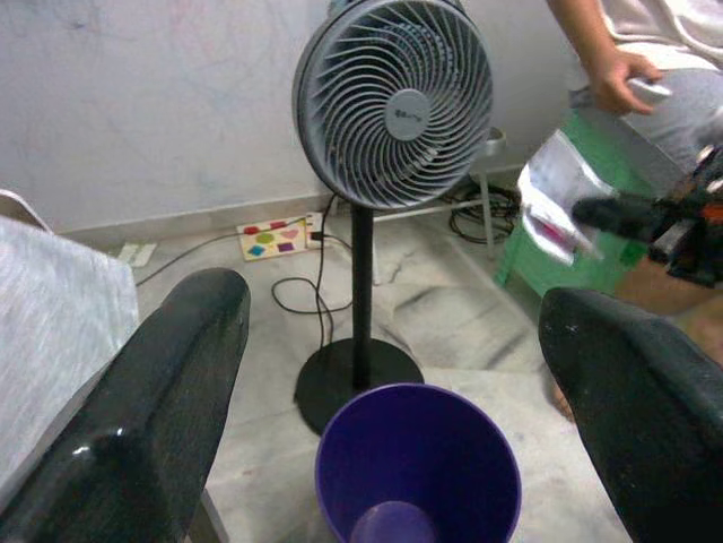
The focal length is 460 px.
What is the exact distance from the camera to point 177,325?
72 millimetres

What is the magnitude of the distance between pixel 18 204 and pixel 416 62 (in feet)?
1.408

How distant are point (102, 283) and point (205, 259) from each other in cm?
105.7

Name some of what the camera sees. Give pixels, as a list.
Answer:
- bin (417, 464)

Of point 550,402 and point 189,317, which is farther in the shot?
point 550,402

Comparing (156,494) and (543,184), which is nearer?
(156,494)

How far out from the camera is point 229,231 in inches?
56.25

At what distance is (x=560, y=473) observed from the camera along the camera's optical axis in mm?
903

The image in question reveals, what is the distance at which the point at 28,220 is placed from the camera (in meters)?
0.319

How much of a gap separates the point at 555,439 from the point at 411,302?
0.476 m

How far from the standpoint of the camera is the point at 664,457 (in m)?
0.064

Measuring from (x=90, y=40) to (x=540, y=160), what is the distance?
3.752 feet

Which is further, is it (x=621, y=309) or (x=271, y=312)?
(x=271, y=312)

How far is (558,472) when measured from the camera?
0.905m

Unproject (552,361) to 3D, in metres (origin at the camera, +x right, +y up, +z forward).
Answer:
(0.040, -0.019, 0.098)

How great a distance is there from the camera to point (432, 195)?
63.3 cm

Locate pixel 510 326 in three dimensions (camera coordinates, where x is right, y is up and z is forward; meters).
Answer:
(0.373, -0.144, 1.198)

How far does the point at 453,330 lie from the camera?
3.854 feet
